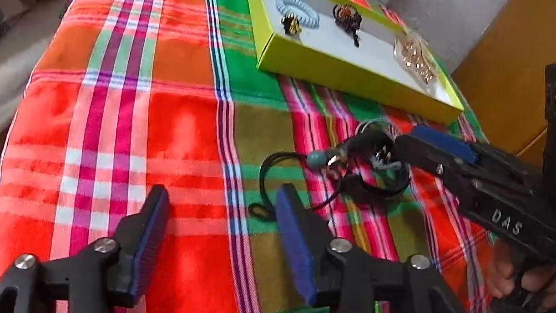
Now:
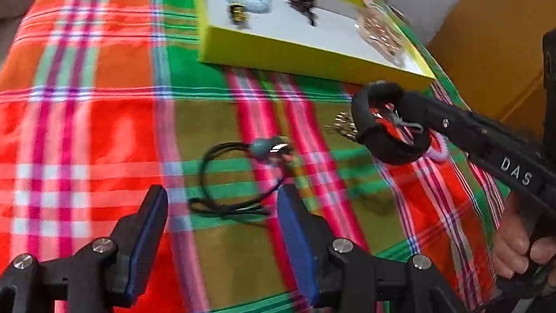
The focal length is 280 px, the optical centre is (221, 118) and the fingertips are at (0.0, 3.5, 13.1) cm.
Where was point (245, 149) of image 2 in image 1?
[301, 160]
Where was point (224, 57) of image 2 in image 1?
[280, 66]
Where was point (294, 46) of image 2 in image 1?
[342, 64]
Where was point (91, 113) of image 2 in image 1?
[149, 104]
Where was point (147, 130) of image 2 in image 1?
[209, 129]
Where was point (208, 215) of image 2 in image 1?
[266, 220]
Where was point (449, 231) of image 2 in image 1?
[466, 256]
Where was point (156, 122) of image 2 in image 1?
[219, 123]
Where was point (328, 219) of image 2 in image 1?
[368, 235]
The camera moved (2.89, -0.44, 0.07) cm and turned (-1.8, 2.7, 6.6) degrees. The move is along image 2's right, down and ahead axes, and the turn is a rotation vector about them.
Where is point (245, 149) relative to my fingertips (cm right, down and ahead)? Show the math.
Same point in image 1: (301, 160)
Lens distortion: small
Corrected for the turn = (301, 160) rotated by (1.8, -2.7, -6.6) degrees = (290, 142)
Disparity in x = 290 - 245 = 45 px
Pixels from centre = 290 - 221 = 69 px
Depth = (focal length * move right - pixels from centre * move ahead) / disparity = (280 * 2.89 - 69 * 0.07) / 45 = (809.2 - 4.83) / 45 = 804.37 / 45 = 17.9 cm
Right of the camera = (x - centre x) * depth / focal length = (245 - 221) * 17.9 / 280 = 1.5 cm
Down from the camera = (y - centre y) * depth / focal length = (149 - 118) * 17.9 / 280 = 2.0 cm
From the fingertips = (right, down, depth) - fingertips = (1.5, 2.0, 17.9) - (0.0, 3.5, 13.1) = (1.5, -1.5, 4.8) cm
Between the fingers? no
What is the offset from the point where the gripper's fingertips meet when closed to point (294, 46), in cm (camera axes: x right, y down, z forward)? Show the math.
Same point in image 1: (342, 64)
Lens distortion: too large to triangulate
Depth by eye ~ 20.5 cm
Right of the camera ~ 5.6 cm
Down from the camera ~ -5.5 cm
From the fingertips = (right, down, depth) - fingertips = (5.6, -5.5, 20.5) - (0.0, 3.5, 13.1) = (5.6, -9.0, 7.4) cm
Between the fingers? no
